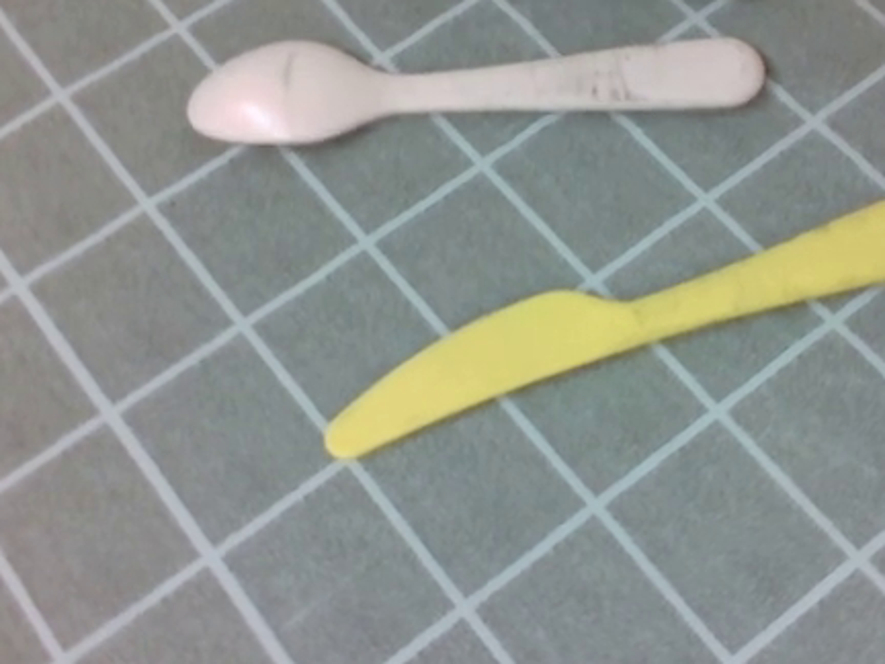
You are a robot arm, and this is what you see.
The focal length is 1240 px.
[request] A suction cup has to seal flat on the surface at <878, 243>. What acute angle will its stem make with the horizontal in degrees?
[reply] 86
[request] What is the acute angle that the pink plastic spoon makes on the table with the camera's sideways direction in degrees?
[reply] 0
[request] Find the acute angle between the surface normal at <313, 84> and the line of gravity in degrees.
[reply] 14
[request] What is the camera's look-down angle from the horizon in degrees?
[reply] 62
